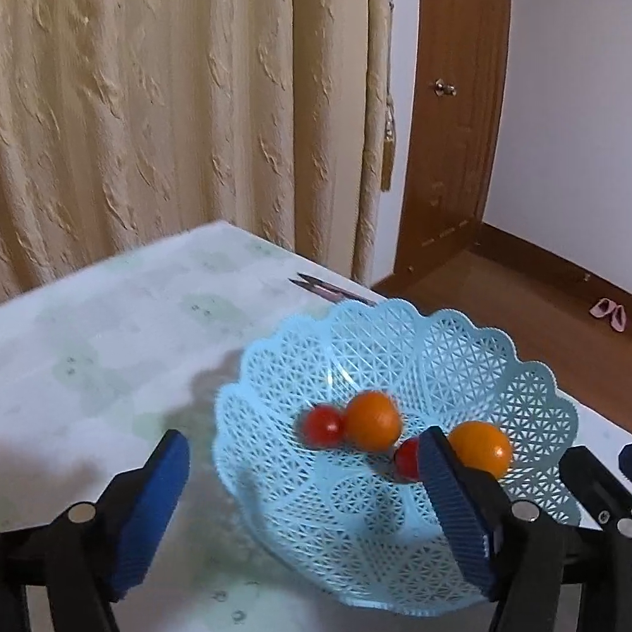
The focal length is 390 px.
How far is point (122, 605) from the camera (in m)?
0.152
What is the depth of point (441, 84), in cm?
123.3
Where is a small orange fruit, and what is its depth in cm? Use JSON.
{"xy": [371, 421], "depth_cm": 22.0}
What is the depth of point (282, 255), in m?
0.455
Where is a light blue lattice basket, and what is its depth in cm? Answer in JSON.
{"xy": [364, 534], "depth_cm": 19.4}
